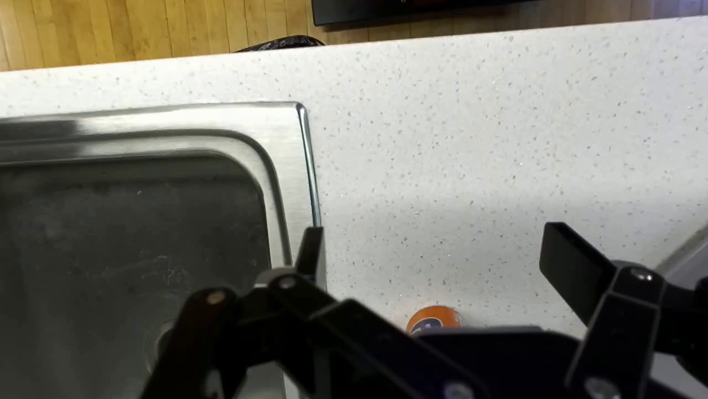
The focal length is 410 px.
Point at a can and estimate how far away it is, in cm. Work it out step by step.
Pixel: (436, 317)
Edge pixels: (407, 321), (459, 314)
Apparent span = √((459 − 407)² + (321 − 314)²) = 52 px
Actual span ≈ 4.8 cm
Depth = focal length × actual span / apparent span = 410 × 4.8 / 52 = 37.8 cm
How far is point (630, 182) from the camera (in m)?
0.338
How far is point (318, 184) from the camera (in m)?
0.359
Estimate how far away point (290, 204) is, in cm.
35.7
